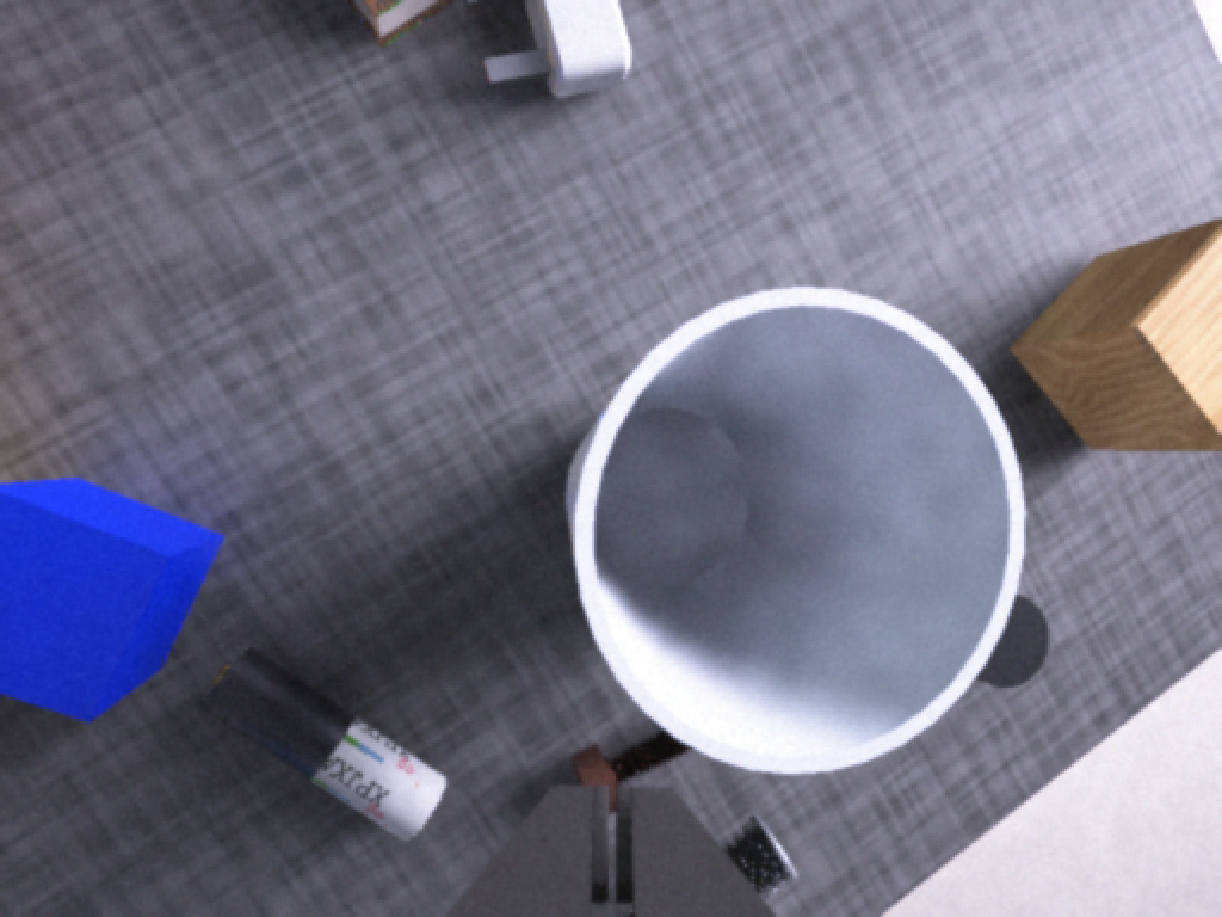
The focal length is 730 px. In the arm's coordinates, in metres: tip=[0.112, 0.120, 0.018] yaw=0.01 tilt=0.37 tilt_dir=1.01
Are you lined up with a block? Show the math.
Block: at (91, 593)
Spot straight below the gripper: (543, 638)
Error right in the picture ≈ -0.103 m
Error up in the picture ≈ 0.025 m
Picture right, in the arm's axes = (cos(yaw), sin(yaw)) = (cos(0.01), sin(0.01)) = (1.000, 0.010)
Picture up, in the arm's axes = (-sin(yaw), cos(yaw)) = (-0.010, 1.000)
Move = error right × picture right + error up × picture up = -0.103 × (1.000, 0.010) + 0.025 × (-0.010, 1.000) = (-0.103, 0.024) m
Target = tip + move = (0.112, 0.120) + (-0.103, 0.024) = (0.009, 0.144) m
Distance to move = √((-0.103)² + 0.024²) = 0.106 m
Lined up (within 0.02 m)? 0.106 ≥ 0.02, so no
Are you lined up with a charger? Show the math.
Charger: at (564, 46)
Spot straight below the gripper: (543, 638)
Error right in the picture ≈ 0.003 m
Error up in the picture ≈ 0.166 m
Picture right, in the arm's axes = (cos(yaw), sin(yaw)) = (cos(0.01), sin(0.01)) = (1.000, 0.010)
Picture up, in the arm's axes = (-sin(yaw), cos(yaw)) = (-0.010, 1.000)
Move = error right × picture right + error up × picture up = 0.003 × (1.000, 0.010) + 0.166 × (-0.010, 1.000) = (0.001, 0.166) m
Target = tip + move = (0.112, 0.120) + (0.001, 0.166) = (0.113, 0.286) m
Distance to move = √(0.001² + 0.166²) = 0.166 m
Lined up (within 0.02 m)? 0.166 ≥ 0.02, so no
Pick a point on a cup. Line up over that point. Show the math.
Cup: at (798, 531)
Spot straight below the gripper: (543, 638)
Error right in the picture ≈ 0.065 m
Error up in the picture ≈ 0.034 m
Picture right, in the arm's axes = (cos(yaw), sin(yaw)) = (cos(0.01), sin(0.01)) = (1.000, 0.010)
Picture up, in the arm's axes = (-sin(yaw), cos(yaw)) = (-0.010, 1.000)
Move = error right × picture right + error up × picture up = 0.065 × (1.000, 0.010) + 0.034 × (-0.010, 1.000) = (0.065, 0.035) m
Target = tip + move = (0.112, 0.120) + (0.065, 0.035) = (0.177, 0.155) m
Distance to move = √(0.065² + 0.035²) = 0.074 m
Already lined up (within 0.02 m)? 0.074 ≥ 0.02, so no
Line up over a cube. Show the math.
Cube: at (1137, 345)
Spot straight below the gripper: (543, 638)
Error right in the picture ≈ 0.161 m
Error up in the picture ≈ 0.086 m
Picture right, in the arm's axes = (cos(yaw), sin(yaw)) = (cos(0.01), sin(0.01)) = (1.000, 0.010)
Picture up, in the arm's axes = (-sin(yaw), cos(yaw)) = (-0.010, 1.000)
Move = error right × picture right + error up × picture up = 0.161 × (1.000, 0.010) + 0.086 × (-0.010, 1.000) = (0.160, 0.088) m
Target = tip + move = (0.112, 0.120) + (0.160, 0.088) = (0.272, 0.208) m
Distance to move = √(0.160² + 0.088²) = 0.183 m
Already lined up (within 0.02 m)? 0.183 ≥ 0.02, so no
